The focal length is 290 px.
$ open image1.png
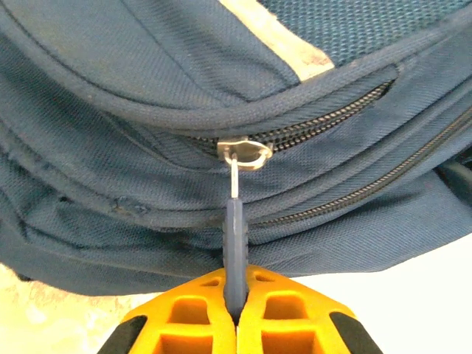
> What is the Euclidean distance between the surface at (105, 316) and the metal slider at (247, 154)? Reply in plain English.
They're about 0.126 meters apart.
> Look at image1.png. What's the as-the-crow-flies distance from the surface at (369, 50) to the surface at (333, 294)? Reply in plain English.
Straight line: 0.120 meters.
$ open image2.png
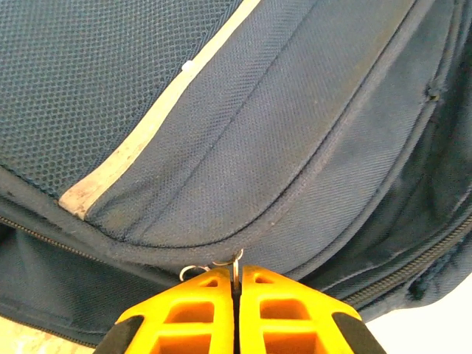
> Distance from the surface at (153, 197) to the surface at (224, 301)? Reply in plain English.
I get 0.039 meters.
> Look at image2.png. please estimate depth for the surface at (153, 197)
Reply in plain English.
It's roughly 0.090 meters from the lens.
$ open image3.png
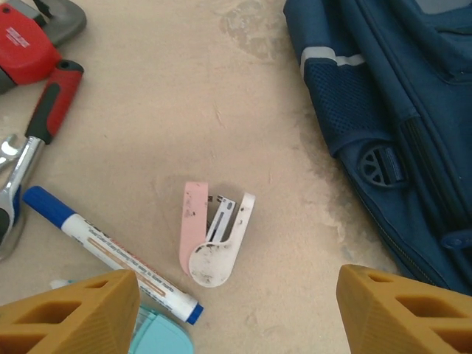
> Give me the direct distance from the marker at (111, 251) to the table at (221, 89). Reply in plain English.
Somewhere around 0.154 meters.
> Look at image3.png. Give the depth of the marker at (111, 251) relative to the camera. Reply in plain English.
Looks like 0.178 meters.
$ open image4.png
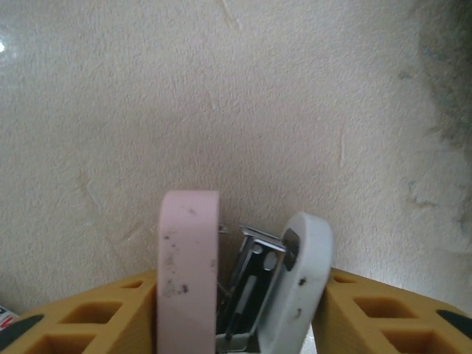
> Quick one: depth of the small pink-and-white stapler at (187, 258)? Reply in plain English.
It's 0.072 meters away.
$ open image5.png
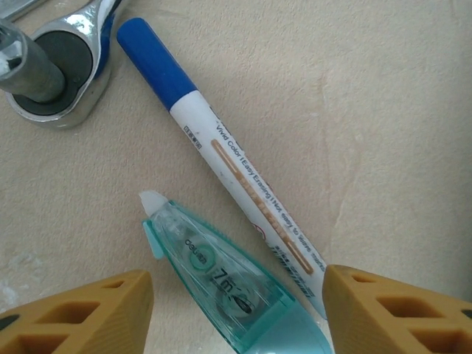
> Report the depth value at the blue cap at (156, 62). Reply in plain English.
I'd say 0.102 meters.
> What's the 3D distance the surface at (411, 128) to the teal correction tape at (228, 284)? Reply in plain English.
Approximately 0.102 meters.
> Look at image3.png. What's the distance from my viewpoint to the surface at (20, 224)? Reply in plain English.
Looks like 0.184 meters.
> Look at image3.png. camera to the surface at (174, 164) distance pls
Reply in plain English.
The depth is 0.216 meters.
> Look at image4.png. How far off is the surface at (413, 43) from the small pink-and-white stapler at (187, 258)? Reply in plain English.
Approximately 0.103 meters.
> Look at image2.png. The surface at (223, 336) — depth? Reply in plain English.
It's roughly 0.056 meters from the lens.
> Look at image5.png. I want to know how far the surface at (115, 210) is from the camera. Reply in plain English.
0.110 meters.
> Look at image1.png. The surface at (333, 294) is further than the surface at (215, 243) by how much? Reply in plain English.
0.036 meters behind.
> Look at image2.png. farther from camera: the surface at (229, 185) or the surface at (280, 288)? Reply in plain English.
The surface at (229, 185), I'd say.
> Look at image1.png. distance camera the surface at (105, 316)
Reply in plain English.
0.147 meters from the camera.
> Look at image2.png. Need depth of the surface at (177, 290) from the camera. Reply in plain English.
0.075 meters, roughly.
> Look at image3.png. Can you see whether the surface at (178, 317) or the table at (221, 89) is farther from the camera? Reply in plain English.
The table at (221, 89) is more distant.
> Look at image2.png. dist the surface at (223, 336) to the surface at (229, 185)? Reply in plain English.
About 0.049 meters.
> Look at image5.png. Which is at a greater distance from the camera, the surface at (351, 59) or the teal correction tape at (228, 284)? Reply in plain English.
The surface at (351, 59) is farther.
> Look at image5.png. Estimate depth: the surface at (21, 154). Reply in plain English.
About 0.108 meters from the camera.
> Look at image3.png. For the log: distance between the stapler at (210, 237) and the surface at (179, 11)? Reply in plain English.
Roughly 0.217 meters.
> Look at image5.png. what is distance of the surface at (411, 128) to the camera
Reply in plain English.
The depth is 0.125 meters.
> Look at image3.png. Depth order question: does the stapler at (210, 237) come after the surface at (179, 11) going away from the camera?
no
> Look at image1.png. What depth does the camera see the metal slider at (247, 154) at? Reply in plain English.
Somewhere near 0.077 meters.
